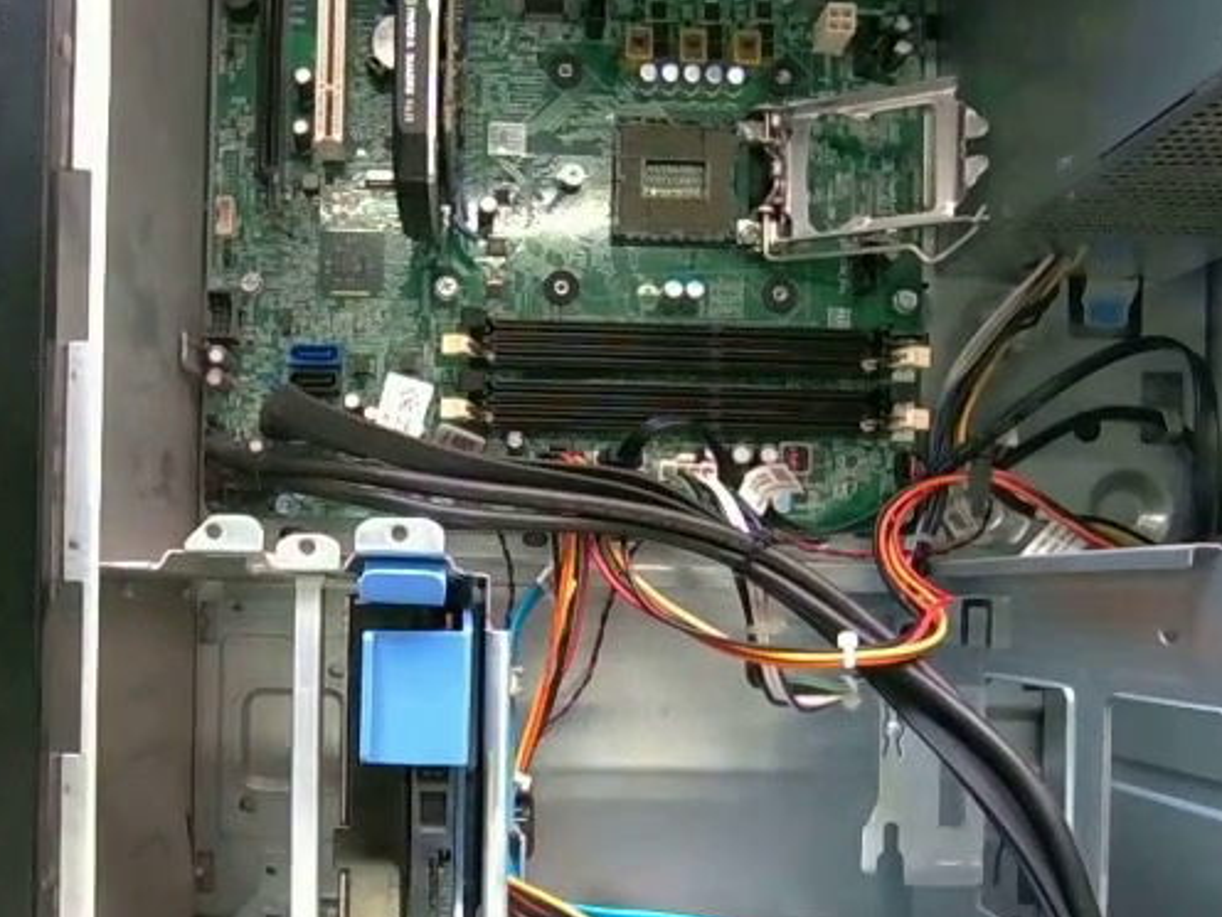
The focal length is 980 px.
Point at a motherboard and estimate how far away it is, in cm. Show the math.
Location: (518, 225)
Endpoints: (207, 252), (923, 264)
Size in pixels = √((923 − 207)² + (264 − 252)²) = 716 px
Actual size ≈ 24.4 cm
Depth = focal length × actual size / size in pixels = 980 × 24.4 / 716 = 33.4 cm
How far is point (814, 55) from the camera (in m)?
0.331
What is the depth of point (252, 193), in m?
0.327
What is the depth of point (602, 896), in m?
0.348
